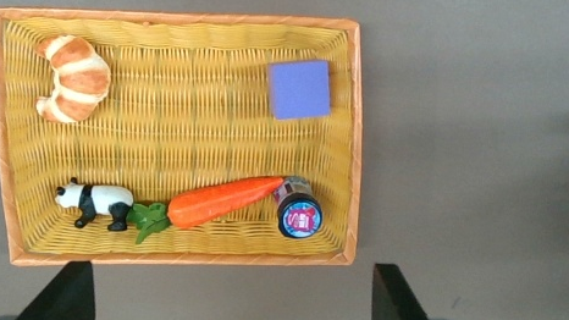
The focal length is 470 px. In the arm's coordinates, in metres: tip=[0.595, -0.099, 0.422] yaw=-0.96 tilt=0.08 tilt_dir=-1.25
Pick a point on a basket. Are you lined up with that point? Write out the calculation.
Basket: pixel (183, 122)
Going straight down, the gripper lands at: (229, 126)
Gap right in the image ≈ -0.056 m
Gap up in the image ≈ 0.007 m
Image right, in the arm's axes = (cos(yaw), sin(yaw)) = (cos(-0.96), sin(-0.96)) = (0.574, -0.819)
Image up, in the arm's axes = (-sin(yaw), cos(yaw)) = (0.819, 0.574)
Move = gap right * image right + gap up * image up = -0.056 * (0.574, -0.819) + 0.007 * (0.819, 0.574) = (-0.026, 0.050) m
Target = tip + move = (0.595, -0.099) + (-0.026, 0.050) = (0.569, -0.049) m
Distance to move = sqrt((-0.026)^2 + 0.050^2) = 0.056 m
Lined up (within 0.02 m)? 0.056 >= 0.02, so no
